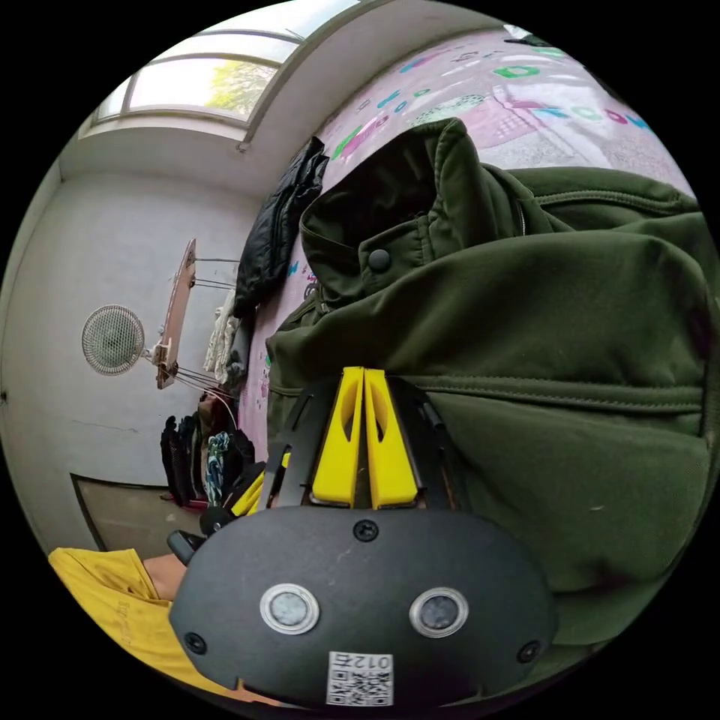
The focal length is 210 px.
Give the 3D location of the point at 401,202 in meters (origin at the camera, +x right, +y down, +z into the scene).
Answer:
(0.034, -0.143, 0.148)

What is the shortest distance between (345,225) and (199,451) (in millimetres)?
1004

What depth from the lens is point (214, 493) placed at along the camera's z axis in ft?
1.297

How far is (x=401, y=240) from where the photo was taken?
13.0 cm

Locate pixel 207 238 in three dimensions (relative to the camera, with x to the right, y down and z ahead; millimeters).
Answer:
(-1056, -870, 1032)

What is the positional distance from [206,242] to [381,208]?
60.93 inches

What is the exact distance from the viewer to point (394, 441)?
0.074m

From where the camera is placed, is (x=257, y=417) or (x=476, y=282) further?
(x=257, y=417)

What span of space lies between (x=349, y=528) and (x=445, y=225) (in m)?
0.144

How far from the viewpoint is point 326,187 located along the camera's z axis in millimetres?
361

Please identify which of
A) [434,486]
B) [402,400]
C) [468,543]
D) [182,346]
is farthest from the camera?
[182,346]

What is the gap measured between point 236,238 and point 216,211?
0.950 feet

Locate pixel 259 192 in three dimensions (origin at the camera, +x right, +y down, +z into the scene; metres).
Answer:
(-0.798, -1.342, 1.161)

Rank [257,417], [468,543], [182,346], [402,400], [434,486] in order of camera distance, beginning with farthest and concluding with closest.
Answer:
[182,346]
[257,417]
[402,400]
[434,486]
[468,543]

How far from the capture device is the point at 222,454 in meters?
0.433

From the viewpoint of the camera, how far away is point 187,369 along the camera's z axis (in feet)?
3.273

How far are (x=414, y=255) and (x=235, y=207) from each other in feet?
5.911

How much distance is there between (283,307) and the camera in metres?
0.406

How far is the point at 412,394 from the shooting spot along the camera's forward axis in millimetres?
96

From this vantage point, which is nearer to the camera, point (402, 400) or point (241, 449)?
point (402, 400)

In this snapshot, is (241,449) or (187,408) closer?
(241,449)

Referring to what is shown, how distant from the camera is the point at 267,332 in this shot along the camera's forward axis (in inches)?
19.07

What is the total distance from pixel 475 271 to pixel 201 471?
1102mm
